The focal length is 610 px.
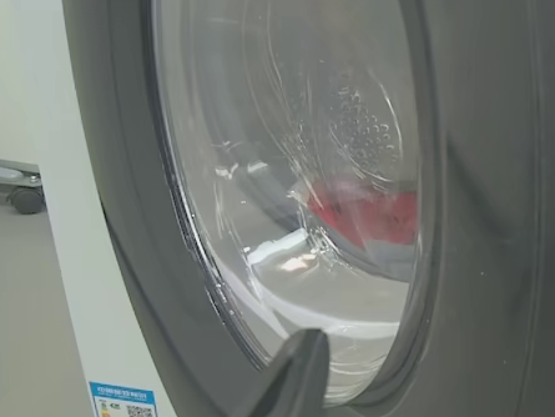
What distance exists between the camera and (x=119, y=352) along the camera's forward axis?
634 mm

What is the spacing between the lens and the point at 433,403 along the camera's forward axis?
178 millimetres

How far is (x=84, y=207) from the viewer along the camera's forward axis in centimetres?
57.8

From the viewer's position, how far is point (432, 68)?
15.2 centimetres

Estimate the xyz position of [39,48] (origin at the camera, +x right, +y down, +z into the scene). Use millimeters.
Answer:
(-170, -116, 536)

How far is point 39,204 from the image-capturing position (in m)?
1.358

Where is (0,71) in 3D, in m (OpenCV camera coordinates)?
(-0.484, -0.239, 1.318)

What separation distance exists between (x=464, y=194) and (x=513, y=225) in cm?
1.8

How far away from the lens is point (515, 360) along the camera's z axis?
14.2cm

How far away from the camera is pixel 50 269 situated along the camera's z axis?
45.97 inches

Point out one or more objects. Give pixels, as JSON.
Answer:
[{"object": "door glass", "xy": [366, 212]}]

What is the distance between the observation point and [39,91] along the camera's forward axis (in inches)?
21.65
